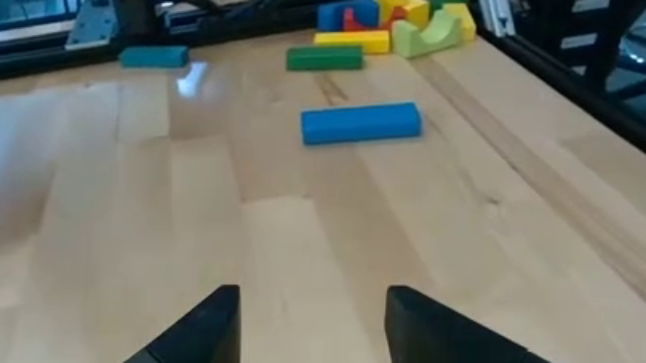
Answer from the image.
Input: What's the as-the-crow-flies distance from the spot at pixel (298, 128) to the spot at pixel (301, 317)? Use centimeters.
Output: around 19.6 centimeters
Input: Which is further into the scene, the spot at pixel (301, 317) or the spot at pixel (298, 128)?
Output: the spot at pixel (298, 128)
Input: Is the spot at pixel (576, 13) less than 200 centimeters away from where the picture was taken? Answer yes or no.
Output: yes
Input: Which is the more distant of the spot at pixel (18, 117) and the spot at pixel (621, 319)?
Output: the spot at pixel (18, 117)
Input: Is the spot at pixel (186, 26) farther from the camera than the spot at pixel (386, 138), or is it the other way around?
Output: the spot at pixel (186, 26)
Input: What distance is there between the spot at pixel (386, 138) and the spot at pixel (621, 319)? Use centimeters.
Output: around 20.1 centimeters
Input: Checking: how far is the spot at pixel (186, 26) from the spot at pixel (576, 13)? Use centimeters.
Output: around 46.4 centimeters
